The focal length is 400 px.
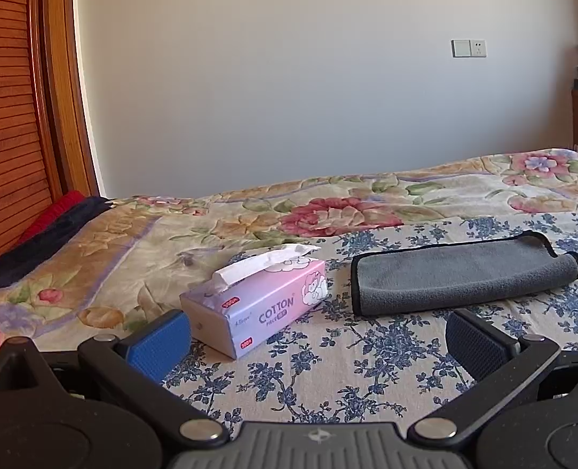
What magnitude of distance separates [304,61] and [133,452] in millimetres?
1850

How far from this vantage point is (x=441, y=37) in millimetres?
1598

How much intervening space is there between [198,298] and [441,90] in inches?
66.05

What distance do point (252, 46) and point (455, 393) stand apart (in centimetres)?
175.2

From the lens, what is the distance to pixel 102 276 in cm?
66.7

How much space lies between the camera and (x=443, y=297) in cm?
42.7

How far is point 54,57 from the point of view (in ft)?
5.106

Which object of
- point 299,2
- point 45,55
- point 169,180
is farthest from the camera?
point 169,180

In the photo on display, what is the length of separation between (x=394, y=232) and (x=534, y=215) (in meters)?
0.278

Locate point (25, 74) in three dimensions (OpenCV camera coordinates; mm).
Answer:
(-685, -397, 794)

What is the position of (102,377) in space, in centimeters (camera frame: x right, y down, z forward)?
(-4.3, 3.3, 8.0)

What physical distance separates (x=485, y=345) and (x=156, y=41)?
2.013 m

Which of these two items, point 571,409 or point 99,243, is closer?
point 571,409

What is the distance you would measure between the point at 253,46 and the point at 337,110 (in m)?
0.503

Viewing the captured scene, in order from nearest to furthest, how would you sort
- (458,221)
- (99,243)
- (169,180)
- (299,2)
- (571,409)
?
(571,409) → (458,221) → (99,243) → (299,2) → (169,180)

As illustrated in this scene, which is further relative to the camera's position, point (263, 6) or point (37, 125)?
point (263, 6)

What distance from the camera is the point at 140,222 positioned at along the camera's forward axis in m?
0.916

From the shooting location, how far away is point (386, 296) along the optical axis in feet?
1.442

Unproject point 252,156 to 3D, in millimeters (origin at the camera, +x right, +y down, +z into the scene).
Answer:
(-177, -371, 1886)

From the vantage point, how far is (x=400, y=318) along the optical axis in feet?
1.413

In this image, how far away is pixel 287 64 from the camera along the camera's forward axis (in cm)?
171.5

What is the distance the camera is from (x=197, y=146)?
1891 millimetres

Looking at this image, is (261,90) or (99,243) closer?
(99,243)
